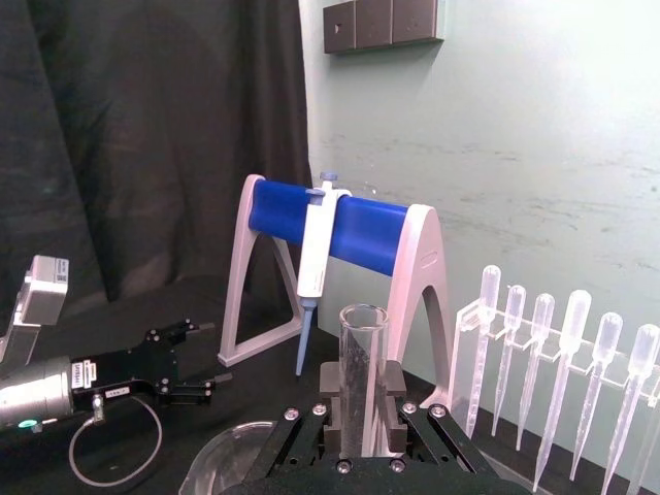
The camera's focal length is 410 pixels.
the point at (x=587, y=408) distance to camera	31.8 cm
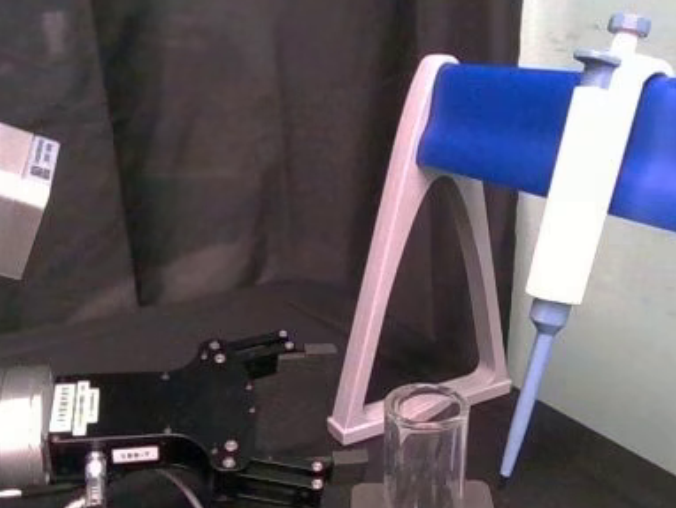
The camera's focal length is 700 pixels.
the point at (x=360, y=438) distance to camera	52.5 cm
